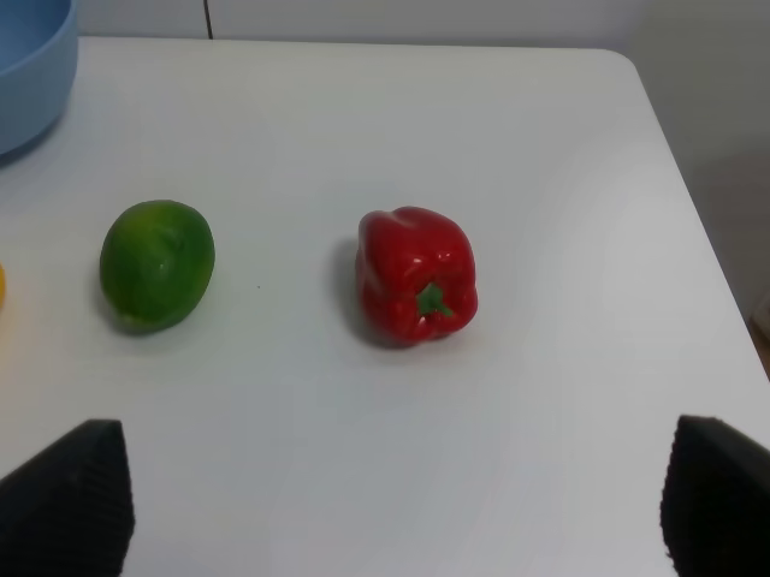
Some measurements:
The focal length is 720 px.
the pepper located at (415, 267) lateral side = Right.
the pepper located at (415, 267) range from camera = 422 mm.
